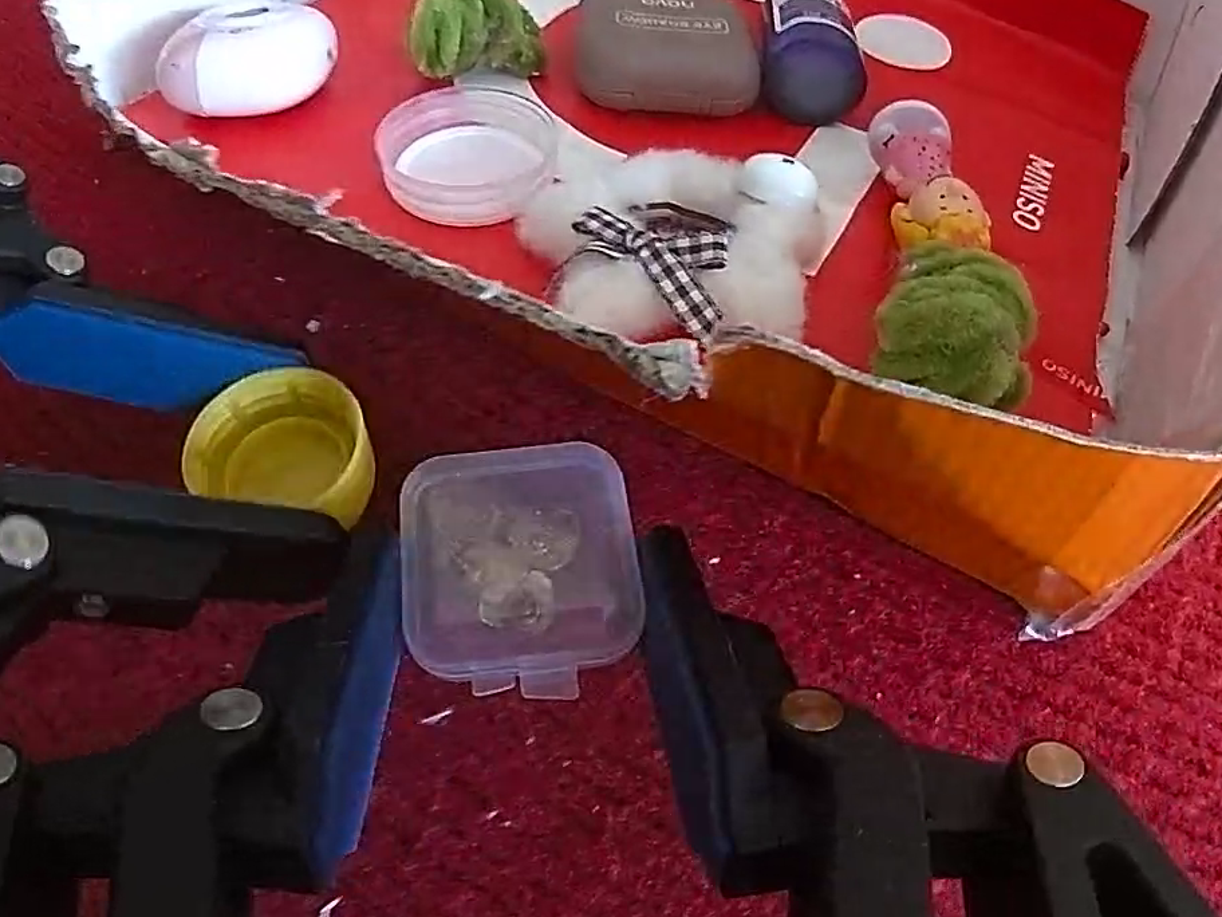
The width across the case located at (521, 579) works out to 3.0 cm.
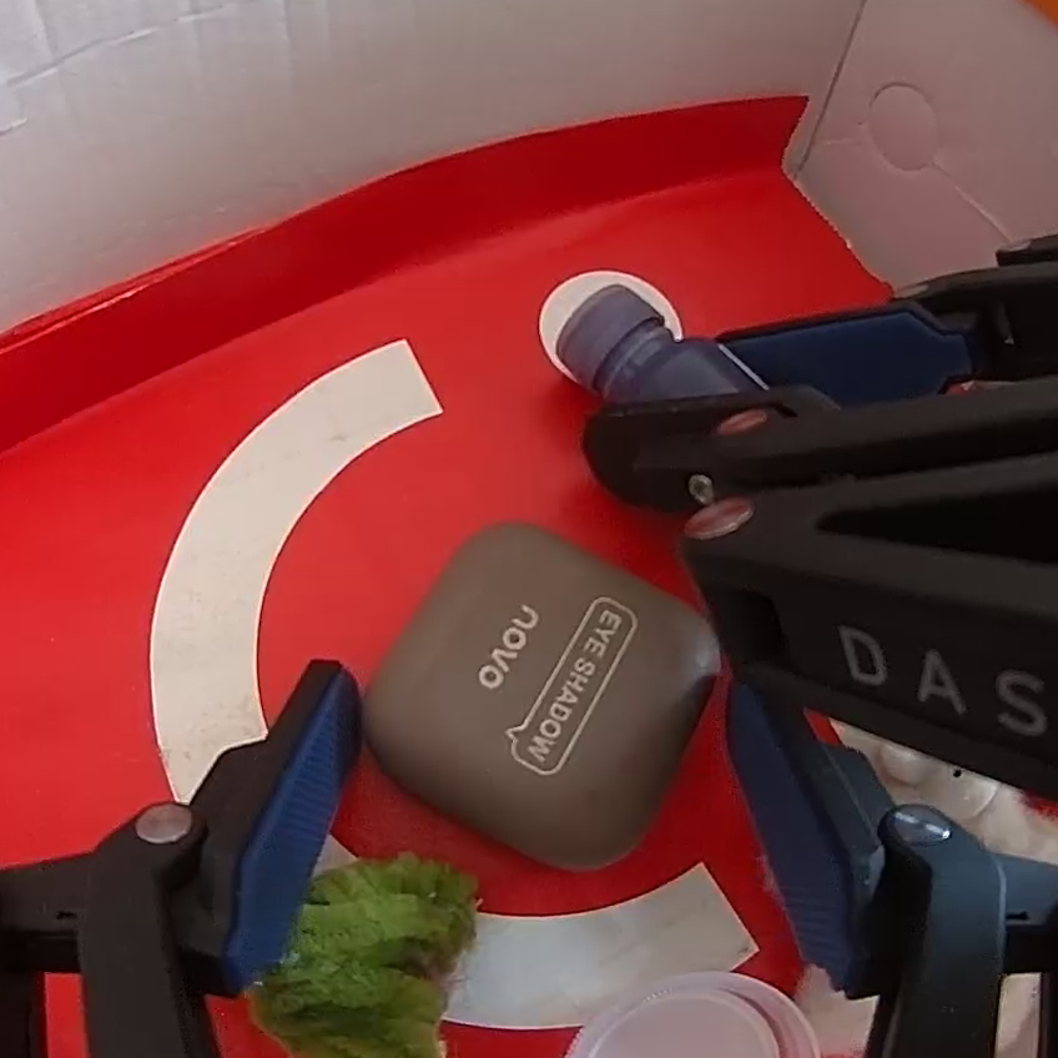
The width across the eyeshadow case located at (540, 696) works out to 4.6 cm.
